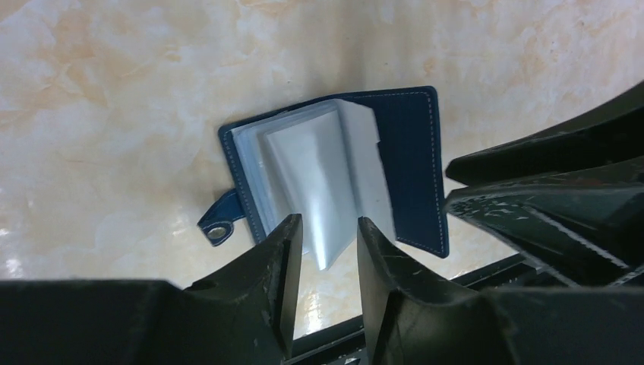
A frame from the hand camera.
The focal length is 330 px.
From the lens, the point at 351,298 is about 0.282 m away.
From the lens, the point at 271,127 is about 0.201 m away.
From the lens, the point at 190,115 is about 0.190 m away.
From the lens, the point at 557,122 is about 0.353 m away.
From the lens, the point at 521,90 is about 0.313 m away.
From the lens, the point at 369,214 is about 0.232 m away.
